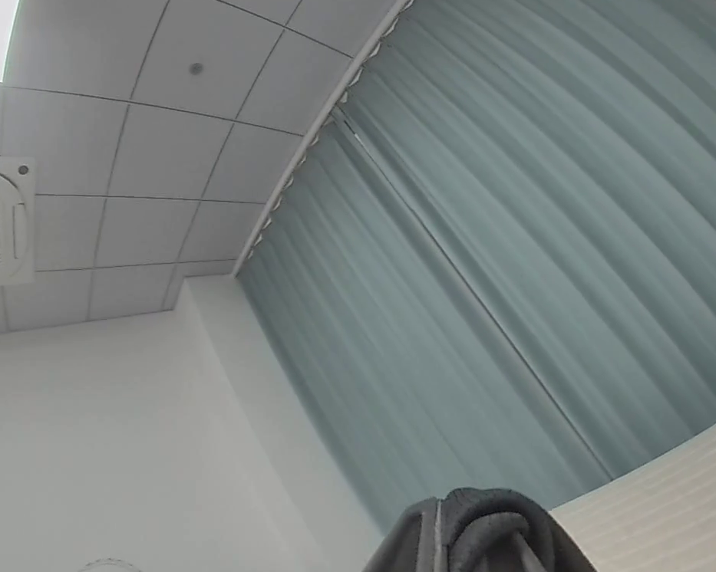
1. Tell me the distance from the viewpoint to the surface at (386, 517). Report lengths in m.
Roughly 2.43m
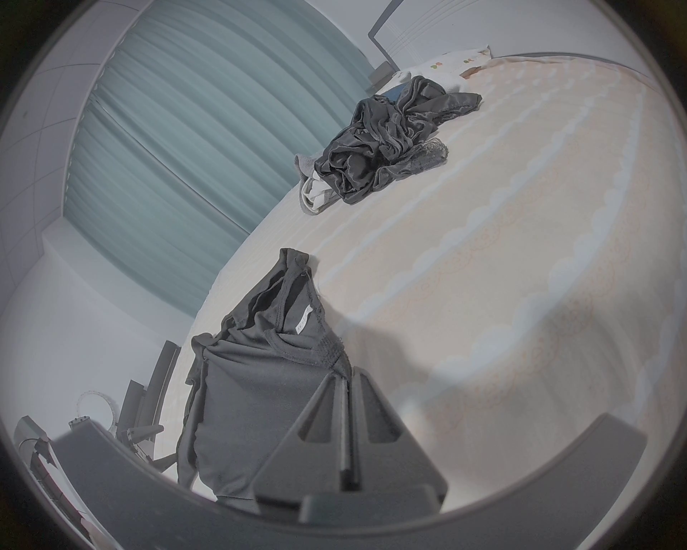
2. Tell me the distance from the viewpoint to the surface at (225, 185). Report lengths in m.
Roughly 1.30m
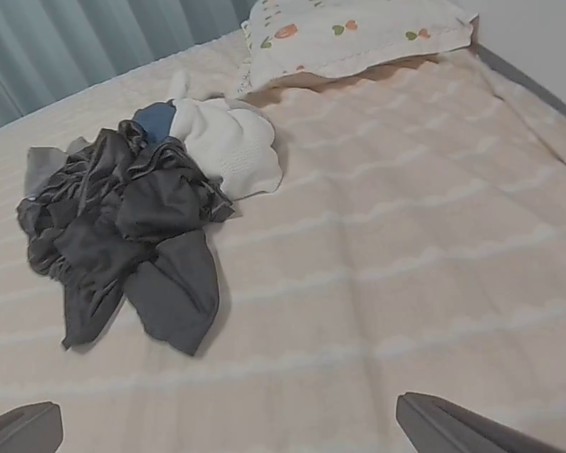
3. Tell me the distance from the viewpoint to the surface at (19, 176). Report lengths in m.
Roughly 0.77m
